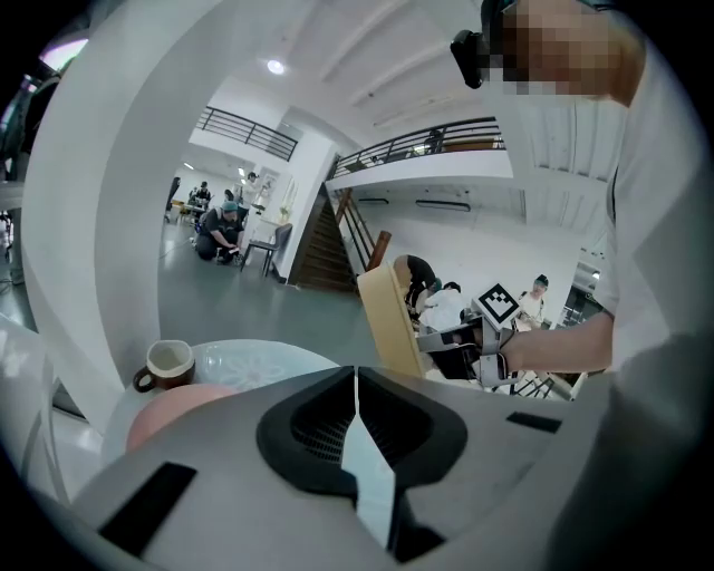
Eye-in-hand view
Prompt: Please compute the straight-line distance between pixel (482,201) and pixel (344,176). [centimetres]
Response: 375.8 cm.

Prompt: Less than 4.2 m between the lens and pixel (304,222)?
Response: Yes.

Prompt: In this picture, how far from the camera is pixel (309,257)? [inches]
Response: 117.9 in.

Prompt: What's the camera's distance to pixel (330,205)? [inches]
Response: 182.3 in.

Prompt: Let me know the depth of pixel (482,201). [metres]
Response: 2.537 m.

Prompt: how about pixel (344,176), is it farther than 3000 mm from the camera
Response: Yes.

